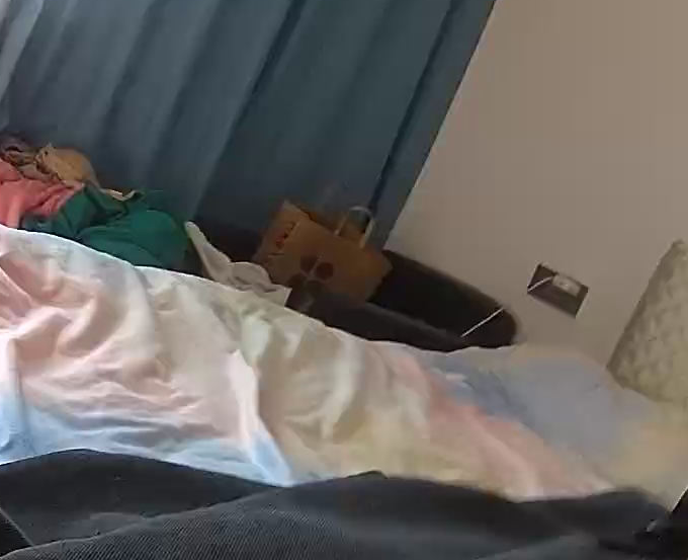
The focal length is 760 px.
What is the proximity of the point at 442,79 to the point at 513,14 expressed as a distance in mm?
468

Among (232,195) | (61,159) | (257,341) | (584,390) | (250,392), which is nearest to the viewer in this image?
(250,392)

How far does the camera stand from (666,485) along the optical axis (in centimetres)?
105.0

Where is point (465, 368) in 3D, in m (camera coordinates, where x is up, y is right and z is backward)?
(-0.127, 0.184, -1.129)

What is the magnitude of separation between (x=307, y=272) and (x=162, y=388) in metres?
1.484

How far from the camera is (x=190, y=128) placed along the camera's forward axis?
6.240ft

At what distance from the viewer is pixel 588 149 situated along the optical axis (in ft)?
6.945

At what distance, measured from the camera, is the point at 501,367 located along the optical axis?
1274 millimetres

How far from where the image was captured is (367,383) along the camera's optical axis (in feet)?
2.708

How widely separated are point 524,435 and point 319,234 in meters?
1.122

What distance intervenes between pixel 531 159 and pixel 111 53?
125.6 cm

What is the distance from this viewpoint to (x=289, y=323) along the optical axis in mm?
843

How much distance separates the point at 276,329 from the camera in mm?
795

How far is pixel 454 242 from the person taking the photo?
2.424 metres

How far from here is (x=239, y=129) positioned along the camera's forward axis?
77.66 inches

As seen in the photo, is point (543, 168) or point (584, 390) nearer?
point (584, 390)

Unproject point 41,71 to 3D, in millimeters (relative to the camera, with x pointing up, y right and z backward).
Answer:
(473, -616, -1492)

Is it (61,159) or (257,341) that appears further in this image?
(61,159)

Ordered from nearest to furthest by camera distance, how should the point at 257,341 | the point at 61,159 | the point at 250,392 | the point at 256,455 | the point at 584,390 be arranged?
the point at 256,455 < the point at 250,392 < the point at 257,341 < the point at 584,390 < the point at 61,159

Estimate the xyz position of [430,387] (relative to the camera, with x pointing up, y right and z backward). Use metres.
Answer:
(-0.131, 0.109, -0.940)

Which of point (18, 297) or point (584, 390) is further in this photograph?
point (584, 390)

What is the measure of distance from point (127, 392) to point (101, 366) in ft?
0.111

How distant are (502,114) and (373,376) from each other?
1.757 metres
